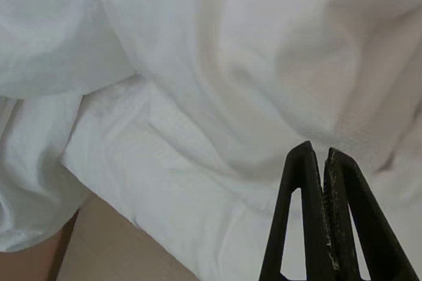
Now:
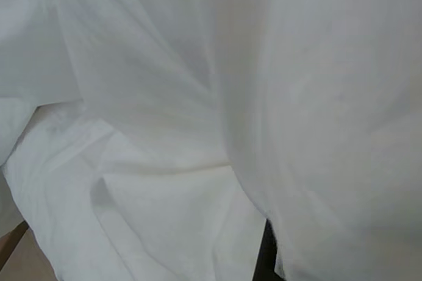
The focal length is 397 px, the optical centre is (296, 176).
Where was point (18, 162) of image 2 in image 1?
[76, 147]
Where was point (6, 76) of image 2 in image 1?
[63, 72]
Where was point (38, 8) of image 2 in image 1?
[84, 12]
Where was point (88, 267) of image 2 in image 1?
[159, 202]
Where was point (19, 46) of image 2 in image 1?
[72, 45]
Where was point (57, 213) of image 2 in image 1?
[122, 173]
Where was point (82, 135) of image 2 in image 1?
[127, 109]
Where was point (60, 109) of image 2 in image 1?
[102, 95]
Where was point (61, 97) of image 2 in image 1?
[106, 81]
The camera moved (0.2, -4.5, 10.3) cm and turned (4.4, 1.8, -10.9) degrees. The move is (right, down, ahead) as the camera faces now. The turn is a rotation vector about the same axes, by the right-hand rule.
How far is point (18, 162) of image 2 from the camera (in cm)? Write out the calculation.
Match in image 1: (76, 147)
Lens distortion: small
Without the rotation = (76, 147) rotated by (-4.4, -1.8, 10.9) degrees = (68, 134)
Disparity in x = 68 - 18 = 50 px
Pixels from centre = 68 - 296 = -228 px
Depth = (focal length × move right - pixels from centre × move ahead) / disparity = (397 × 0.2 - (-228) × 10.3) / 50 = (79.4 - (-2348.4)) / 50 = 2427.8 / 50 = 48.6 cm
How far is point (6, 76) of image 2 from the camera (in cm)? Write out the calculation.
Match in image 1: (63, 72)
Lens distortion: small
Without the rotation = (63, 72) rotated by (-4.4, -1.8, 10.9) degrees = (72, 59)
Disparity in x = 72 - 6 = 66 px
Pixels from centre = 72 - 296 = -224 px
Depth = (focal length × move right - pixels from centre × move ahead) / disparity = (397 × 0.2 - (-224) × 10.3) / 66 = (79.4 - (-2307.2)) / 66 = 2386.6 / 66 = 36.2 cm
